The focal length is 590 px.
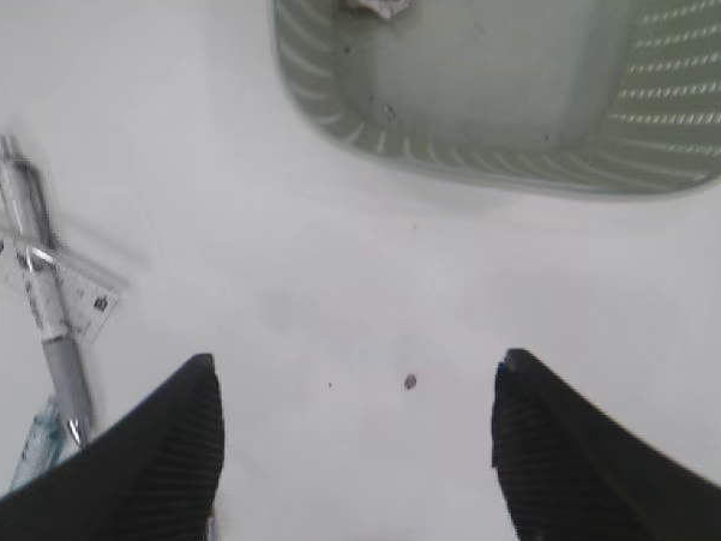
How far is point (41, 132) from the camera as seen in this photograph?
25.7 cm

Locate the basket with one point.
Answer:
(456, 161)

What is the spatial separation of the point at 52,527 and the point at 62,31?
0.245 m

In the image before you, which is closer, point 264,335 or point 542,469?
point 542,469

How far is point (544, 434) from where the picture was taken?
0.094m

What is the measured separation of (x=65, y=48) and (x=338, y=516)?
0.246 m

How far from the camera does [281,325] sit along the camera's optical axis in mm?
273

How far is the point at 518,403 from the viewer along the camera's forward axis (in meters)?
0.104

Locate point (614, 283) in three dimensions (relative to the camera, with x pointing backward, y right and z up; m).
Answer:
(-0.270, 0.116, -0.006)

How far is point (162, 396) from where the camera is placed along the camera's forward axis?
3.87 inches

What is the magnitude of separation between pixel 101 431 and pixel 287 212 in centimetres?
13.5

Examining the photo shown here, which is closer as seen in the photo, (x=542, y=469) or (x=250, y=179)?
(x=542, y=469)

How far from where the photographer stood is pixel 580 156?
24.9 centimetres

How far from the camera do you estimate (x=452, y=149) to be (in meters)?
0.256

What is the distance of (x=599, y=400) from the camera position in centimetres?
28.0

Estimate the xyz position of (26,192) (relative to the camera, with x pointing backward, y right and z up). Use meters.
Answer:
(-0.254, -0.143, 0.034)

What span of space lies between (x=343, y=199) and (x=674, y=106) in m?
0.134
